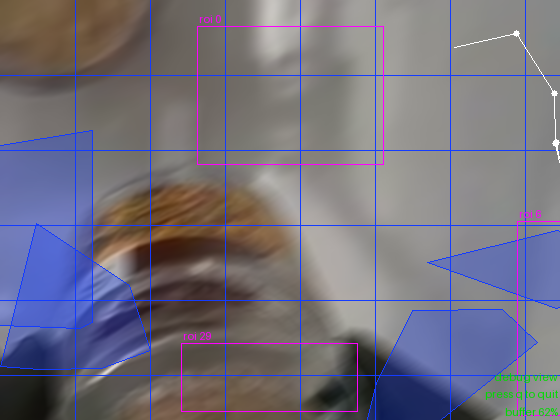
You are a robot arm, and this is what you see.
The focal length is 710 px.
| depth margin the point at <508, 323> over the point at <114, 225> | 0.10 m |
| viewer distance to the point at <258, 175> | 0.18 m |
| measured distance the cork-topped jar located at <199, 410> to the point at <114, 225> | 0.04 m |
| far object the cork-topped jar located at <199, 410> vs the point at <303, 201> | The point at <303, 201> |
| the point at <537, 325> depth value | 0.21 m |
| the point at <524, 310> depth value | 0.21 m |
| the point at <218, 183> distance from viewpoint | 0.11 m |
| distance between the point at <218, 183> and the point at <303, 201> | 0.07 m |
